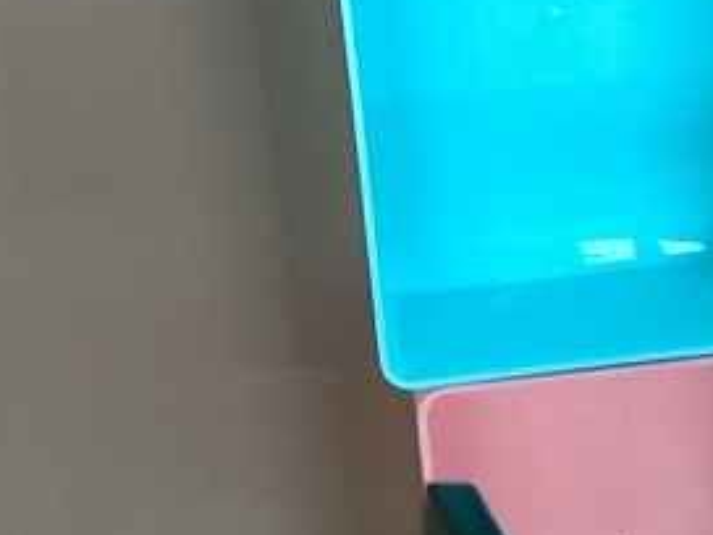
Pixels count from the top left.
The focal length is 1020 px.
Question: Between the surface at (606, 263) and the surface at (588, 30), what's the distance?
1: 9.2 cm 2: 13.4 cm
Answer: 2

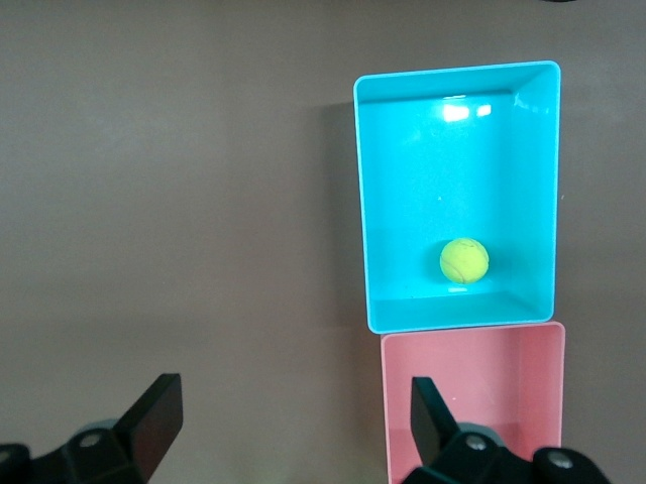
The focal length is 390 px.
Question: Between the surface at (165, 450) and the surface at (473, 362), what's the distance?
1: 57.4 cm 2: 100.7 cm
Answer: 1

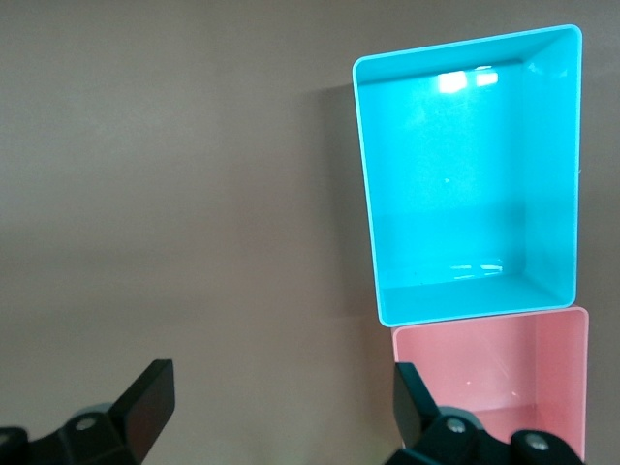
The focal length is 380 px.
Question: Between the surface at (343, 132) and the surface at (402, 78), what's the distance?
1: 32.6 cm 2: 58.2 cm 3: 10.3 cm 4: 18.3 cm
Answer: 3

